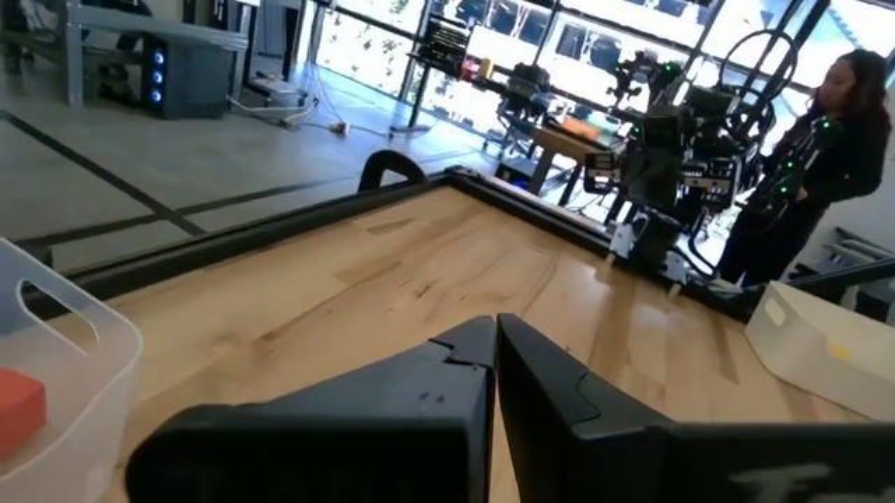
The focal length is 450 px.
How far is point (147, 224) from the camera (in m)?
1.901
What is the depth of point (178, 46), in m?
2.866
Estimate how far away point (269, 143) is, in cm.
326.3
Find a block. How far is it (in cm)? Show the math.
Pixel: (23, 391)
Edges: (23, 375), (23, 443)
Apparent size = 443 - 375 = 68 px
True size ≈ 3.2 cm
Distance = focal length * true size / apparent size = 450 * 3.2 / 68 = 21.2 cm
